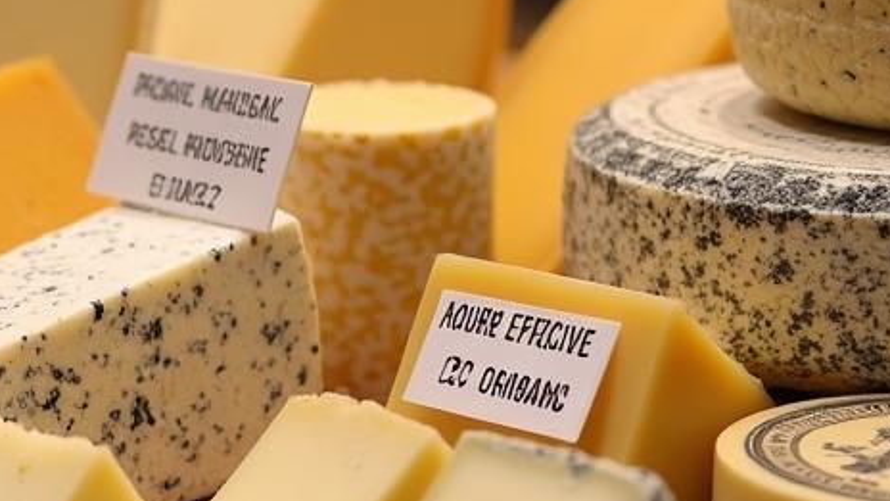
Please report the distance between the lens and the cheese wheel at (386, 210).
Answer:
1.250m
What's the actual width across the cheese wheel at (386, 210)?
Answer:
0.065m
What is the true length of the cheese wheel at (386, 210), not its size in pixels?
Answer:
0.098m
